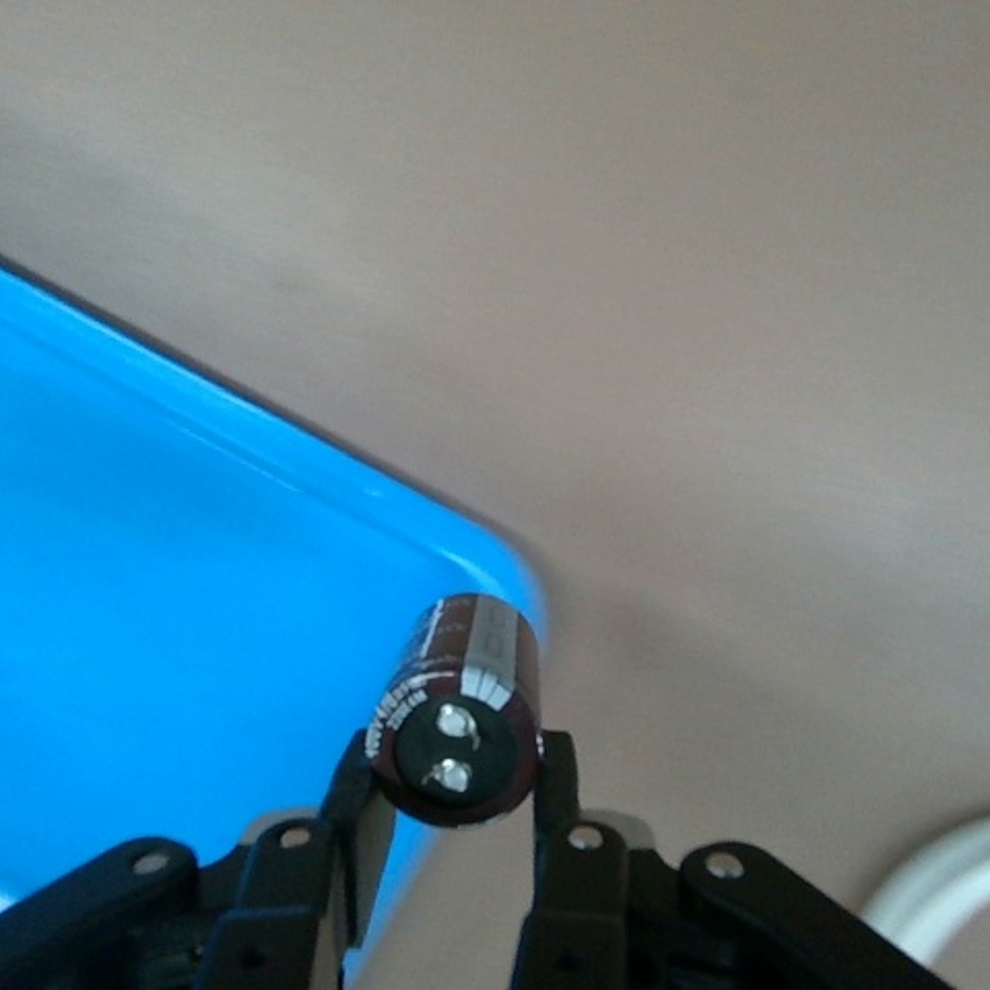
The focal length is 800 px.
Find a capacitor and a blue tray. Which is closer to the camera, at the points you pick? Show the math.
Capacitor: pixel (454, 727), depth ≈ 13.9 cm
Blue tray: pixel (135, 603), depth ≈ 29.4 cm
Depths: 13.9 < 29.4
Closer: capacitor
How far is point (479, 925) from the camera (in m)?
0.320
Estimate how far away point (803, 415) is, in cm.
29.1
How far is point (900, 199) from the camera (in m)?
0.280
